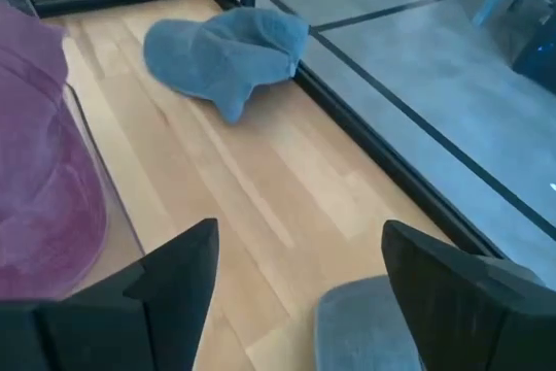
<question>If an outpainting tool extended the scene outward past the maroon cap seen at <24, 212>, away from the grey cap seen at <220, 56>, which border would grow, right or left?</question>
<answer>left</answer>
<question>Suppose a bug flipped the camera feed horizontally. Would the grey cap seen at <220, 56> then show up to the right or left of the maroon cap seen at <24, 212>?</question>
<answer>left</answer>
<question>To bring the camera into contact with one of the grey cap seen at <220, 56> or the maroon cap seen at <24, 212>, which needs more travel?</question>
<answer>the grey cap</answer>
